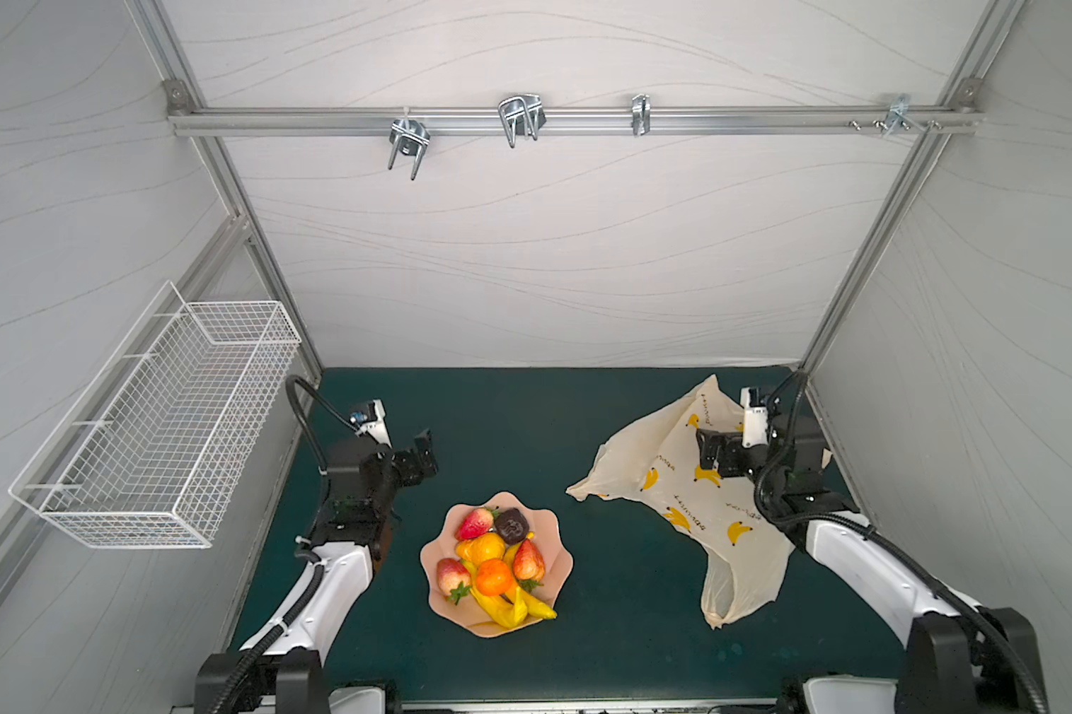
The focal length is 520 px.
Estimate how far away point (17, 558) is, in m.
0.524
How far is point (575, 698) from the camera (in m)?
0.788
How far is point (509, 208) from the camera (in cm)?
96.2
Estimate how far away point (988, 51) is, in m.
0.764
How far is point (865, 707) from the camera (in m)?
0.555
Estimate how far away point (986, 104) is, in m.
0.788
